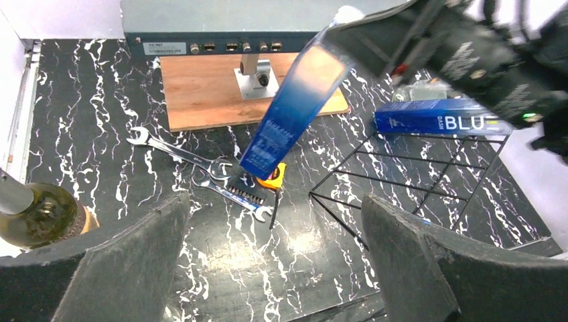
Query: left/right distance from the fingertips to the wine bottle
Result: left: 0.250 meters
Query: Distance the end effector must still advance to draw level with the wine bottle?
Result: about 0.070 meters
